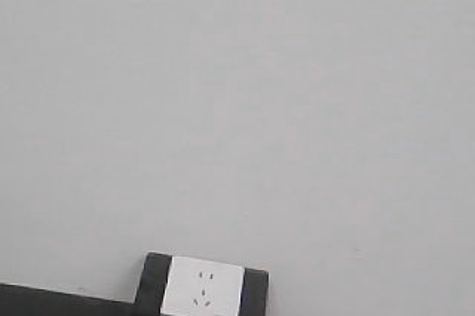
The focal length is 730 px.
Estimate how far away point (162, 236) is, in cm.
86.4
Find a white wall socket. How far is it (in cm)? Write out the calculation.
Position in the image: (204, 288)
Opposite edges: (166, 284), (239, 297)
Size in the image = √((239 − 166)² + (297 − 284)²) = 74 px
True size ≈ 8.4 cm
Distance from the camera = focal length × true size / size in the image = 730 × 8.4 / 74 = 82.9 cm
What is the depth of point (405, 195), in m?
0.85
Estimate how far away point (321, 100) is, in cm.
82.2
